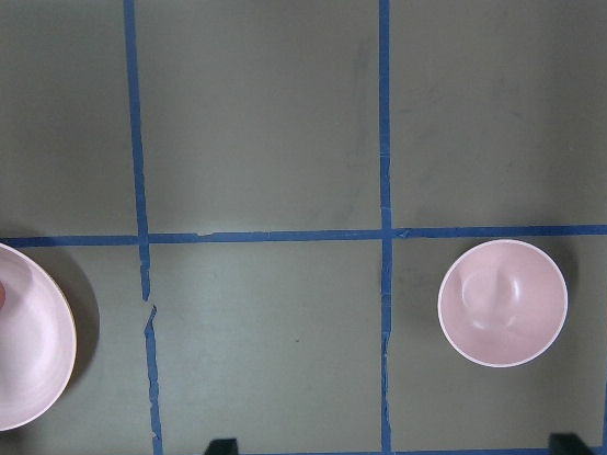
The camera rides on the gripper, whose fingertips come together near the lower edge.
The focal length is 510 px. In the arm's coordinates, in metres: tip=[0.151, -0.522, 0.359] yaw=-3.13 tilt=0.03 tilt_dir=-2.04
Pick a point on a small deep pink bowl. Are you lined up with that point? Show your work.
Small deep pink bowl: at (501, 303)
Going straight down, the gripper lands at: (362, 294)
Offset right in the picture ≈ 0.142 m
Offset up in the picture ≈ -0.013 m
Picture right, in the arm's axes = (cos(yaw), sin(yaw)) = (cos(-3.13), sin(-3.13)) = (-1.000, -0.012)
Picture up, in the arm's axes = (-sin(yaw), cos(yaw)) = (0.012, -1.000)
Move = offset right * picture right + offset up * picture up = 0.142 * (-1.000, -0.012) + (-0.013) * (0.012, -1.000) = (-0.142, 0.011) m
New position = tip + move = (0.151, -0.522) + (-0.142, 0.011) = (0.009, -0.511) m
Distance to move = sqrt((-0.142)^2 + 0.011^2) = 0.142 m
Lined up (within 0.02 m)? 0.142 >= 0.02, so no
